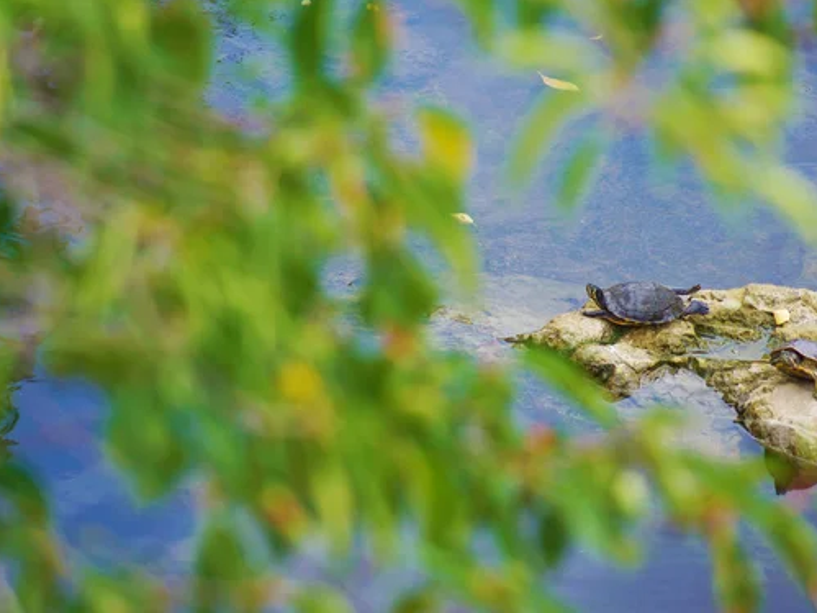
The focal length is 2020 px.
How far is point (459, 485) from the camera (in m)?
1.22
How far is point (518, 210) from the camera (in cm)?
513.4
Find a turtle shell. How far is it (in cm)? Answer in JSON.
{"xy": [642, 304], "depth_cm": 424.6}
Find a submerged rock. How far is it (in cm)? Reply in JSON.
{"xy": [744, 376], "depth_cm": 414.0}
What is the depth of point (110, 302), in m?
1.15
